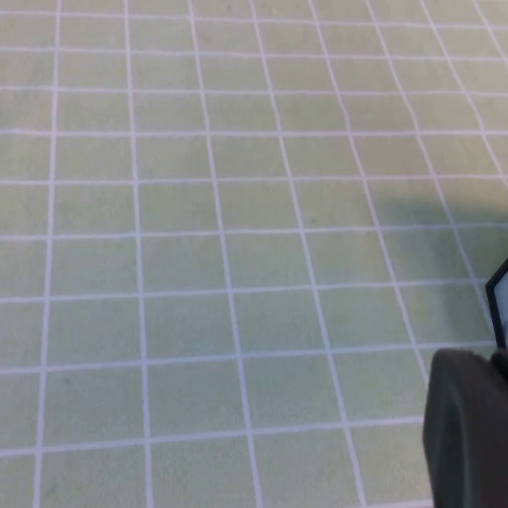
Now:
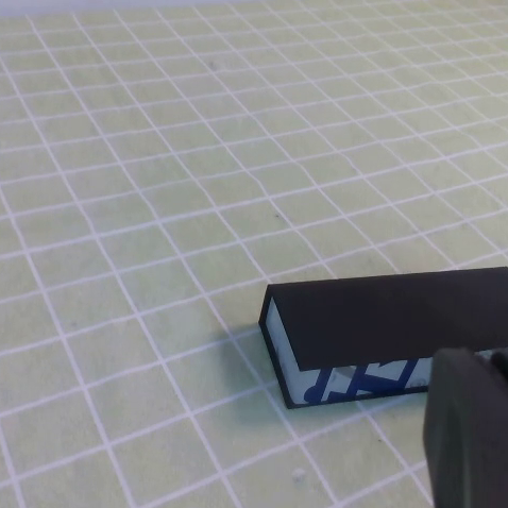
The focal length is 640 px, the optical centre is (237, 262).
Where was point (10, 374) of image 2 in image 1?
[248, 254]
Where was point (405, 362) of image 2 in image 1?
out of view
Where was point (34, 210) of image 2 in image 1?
[294, 92]
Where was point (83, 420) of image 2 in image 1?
[309, 319]
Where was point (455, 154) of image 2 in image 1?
out of view
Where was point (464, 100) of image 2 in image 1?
out of view
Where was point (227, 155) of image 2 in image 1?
out of view
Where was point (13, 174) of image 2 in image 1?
[279, 48]
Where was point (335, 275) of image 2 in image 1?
out of view
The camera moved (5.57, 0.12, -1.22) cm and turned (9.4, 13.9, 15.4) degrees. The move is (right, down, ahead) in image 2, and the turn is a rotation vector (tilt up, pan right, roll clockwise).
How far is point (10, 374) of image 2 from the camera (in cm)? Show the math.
Same point in image 1: (248, 254)
Lens distortion: small
Corrected for the turn = (248, 254) rotated by (-9.4, -13.9, -15.4) degrees = (103, 379)
Shift in x = 103 - 10 = 93 px
Pixels from centre = 103 - 237 = -134 px
Depth = (focal length · move right - pixels from centre · move ahead) / shift = (640 · 5.57 - (-134) · (-1.22)) / 93 = (3564.8 - 163.48) / 93 = 3401.32 / 93 = 36.6 cm
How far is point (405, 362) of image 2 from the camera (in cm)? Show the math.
Same point in image 1: out of view, so can't triangulate
Estimated depth ≈ 37.5 cm
